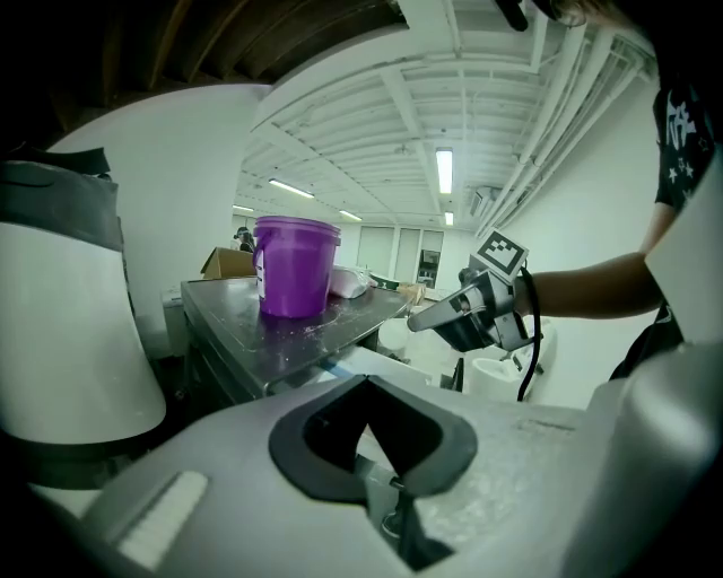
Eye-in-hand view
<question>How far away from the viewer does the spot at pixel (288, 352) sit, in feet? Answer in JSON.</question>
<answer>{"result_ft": 0.6}</answer>
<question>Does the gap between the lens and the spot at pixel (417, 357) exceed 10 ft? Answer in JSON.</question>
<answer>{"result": false}</answer>
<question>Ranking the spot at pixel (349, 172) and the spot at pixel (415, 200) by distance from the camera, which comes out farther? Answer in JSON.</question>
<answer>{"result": "spot at pixel (415, 200)"}</answer>
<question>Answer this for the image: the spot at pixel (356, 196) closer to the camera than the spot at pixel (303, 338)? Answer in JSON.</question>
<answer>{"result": false}</answer>
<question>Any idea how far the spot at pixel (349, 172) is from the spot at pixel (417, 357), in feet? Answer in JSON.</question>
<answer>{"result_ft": 11.4}</answer>
